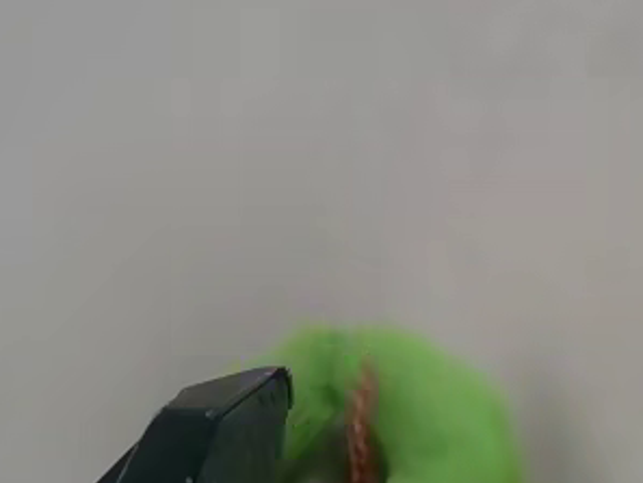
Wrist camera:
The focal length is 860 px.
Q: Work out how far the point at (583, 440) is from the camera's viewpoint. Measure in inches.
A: Roughly 6.3 inches
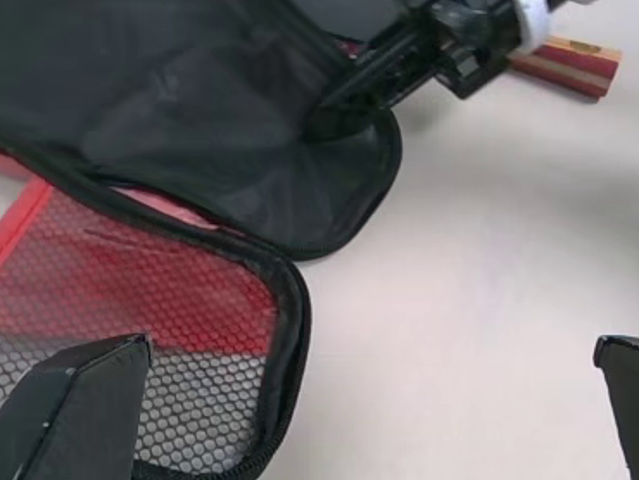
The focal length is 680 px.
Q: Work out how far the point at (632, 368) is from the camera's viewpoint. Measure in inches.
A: Roughly 3.7 inches
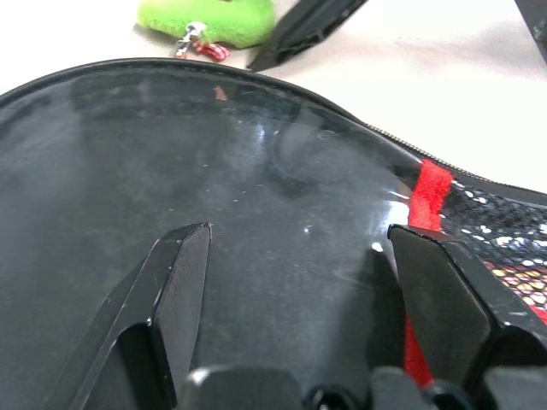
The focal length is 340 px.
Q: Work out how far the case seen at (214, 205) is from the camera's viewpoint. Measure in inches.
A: Roughly 4.6 inches
